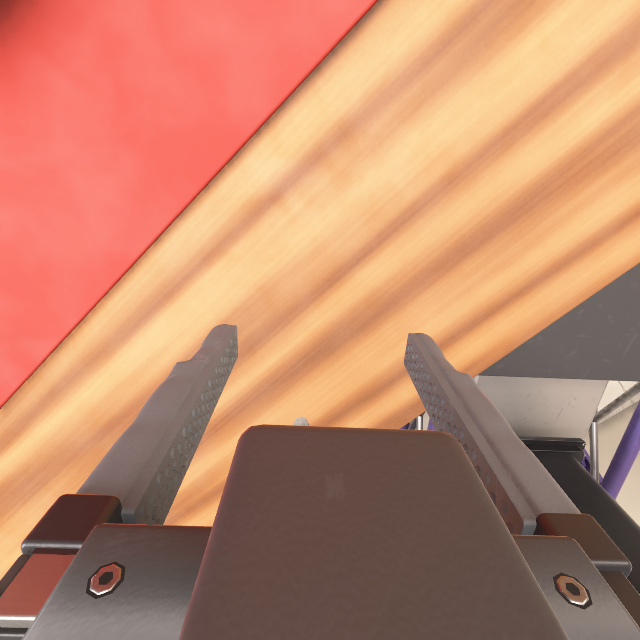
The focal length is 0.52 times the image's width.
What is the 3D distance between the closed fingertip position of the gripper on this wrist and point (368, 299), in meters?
0.097

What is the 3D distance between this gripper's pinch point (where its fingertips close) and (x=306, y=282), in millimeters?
91

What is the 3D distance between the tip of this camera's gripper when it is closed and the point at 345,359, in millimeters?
108

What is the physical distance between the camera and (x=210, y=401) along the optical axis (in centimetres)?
12.4

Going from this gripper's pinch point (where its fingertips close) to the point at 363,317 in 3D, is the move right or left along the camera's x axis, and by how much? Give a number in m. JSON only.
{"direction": "right", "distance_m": 0.031}

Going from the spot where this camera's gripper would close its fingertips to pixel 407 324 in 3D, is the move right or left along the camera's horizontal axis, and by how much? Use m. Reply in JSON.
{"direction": "right", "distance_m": 0.065}

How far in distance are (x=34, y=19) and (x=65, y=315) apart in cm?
17.2

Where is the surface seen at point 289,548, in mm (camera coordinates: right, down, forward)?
(-3, 21, 32)

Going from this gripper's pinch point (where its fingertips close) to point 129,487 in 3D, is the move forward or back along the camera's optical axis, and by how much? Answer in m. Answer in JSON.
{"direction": "back", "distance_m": 0.093}

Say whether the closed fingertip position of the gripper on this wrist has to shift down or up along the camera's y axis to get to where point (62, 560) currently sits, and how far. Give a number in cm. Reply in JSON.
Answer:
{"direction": "down", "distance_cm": 2.9}

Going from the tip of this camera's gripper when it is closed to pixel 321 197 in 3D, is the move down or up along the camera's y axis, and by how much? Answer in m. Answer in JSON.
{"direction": "up", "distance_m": 0.092}

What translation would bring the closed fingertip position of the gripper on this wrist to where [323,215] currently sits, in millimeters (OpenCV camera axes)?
(1, -82, 65)

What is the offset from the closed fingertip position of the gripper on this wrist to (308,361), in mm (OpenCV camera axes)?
(-10, 21, 105)

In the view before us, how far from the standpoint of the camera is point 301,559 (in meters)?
0.032

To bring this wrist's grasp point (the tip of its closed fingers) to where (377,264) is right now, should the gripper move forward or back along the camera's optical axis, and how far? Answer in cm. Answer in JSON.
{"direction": "forward", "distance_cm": 7.8}

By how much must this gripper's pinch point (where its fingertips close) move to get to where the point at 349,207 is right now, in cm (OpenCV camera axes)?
(1.8, -8.7, 6.3)

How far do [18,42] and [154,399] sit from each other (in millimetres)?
227

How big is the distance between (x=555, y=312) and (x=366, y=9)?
23.3cm

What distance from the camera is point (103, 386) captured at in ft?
0.916

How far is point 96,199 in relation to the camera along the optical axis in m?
0.221
